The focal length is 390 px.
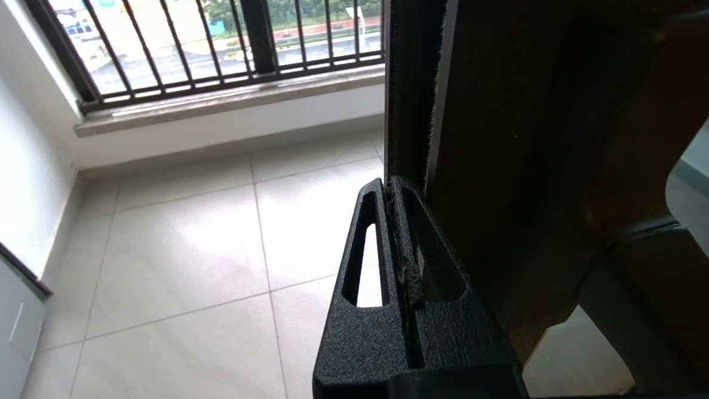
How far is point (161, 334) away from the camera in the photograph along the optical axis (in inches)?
47.90

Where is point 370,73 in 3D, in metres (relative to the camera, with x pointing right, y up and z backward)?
(0.069, 0.577, -1.769)

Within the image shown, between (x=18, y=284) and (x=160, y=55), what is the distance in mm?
987

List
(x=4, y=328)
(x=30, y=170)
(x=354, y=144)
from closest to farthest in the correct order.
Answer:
1. (x=4, y=328)
2. (x=30, y=170)
3. (x=354, y=144)

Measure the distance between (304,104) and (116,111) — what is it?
2.606ft

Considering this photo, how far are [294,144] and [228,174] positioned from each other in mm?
337

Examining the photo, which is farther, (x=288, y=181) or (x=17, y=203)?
(x=288, y=181)

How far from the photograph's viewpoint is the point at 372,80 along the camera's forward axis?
176.0 centimetres

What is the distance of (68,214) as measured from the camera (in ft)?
5.067

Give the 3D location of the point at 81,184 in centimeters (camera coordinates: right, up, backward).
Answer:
(-119.7, 6.6, -168.3)

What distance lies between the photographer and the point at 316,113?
1803 millimetres

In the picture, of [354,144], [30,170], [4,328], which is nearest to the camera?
[4,328]

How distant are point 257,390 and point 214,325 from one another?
0.261 m

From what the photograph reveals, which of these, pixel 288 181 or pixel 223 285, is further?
pixel 288 181

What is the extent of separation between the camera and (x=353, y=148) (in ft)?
5.970

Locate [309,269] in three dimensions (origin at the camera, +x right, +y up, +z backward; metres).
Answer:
(-0.164, -0.249, -1.374)

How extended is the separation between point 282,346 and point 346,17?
1.404 meters

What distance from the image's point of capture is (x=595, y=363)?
1.100 meters

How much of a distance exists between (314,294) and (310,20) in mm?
1178

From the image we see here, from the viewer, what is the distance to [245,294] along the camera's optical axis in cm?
131.0

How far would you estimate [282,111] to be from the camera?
69.09 inches

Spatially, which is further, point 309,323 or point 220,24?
point 220,24

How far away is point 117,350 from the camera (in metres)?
1.184
